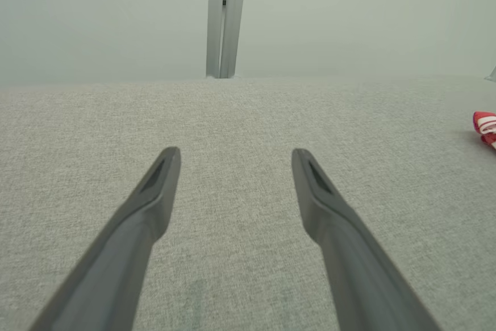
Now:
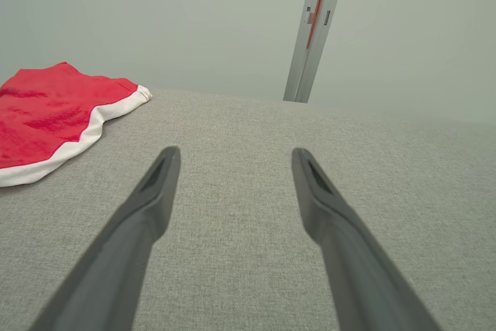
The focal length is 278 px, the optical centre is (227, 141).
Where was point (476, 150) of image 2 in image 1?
[429, 112]
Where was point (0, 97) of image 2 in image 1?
out of view
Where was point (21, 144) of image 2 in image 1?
out of view
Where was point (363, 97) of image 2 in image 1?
[294, 58]
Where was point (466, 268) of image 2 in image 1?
[470, 323]
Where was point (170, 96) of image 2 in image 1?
[21, 99]
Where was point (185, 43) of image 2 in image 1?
[64, 14]
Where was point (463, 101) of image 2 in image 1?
[393, 49]
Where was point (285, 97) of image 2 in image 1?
[207, 69]
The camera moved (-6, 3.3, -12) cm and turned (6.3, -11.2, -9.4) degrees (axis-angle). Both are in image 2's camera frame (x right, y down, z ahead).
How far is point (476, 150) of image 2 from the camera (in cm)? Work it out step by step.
In image 1: (429, 112)
Lens distortion: too large to triangulate
Estimated depth ≈ 40.5 cm
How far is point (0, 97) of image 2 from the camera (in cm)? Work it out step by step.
In image 1: out of view, so can't triangulate
Estimated depth ≈ 36.5 cm
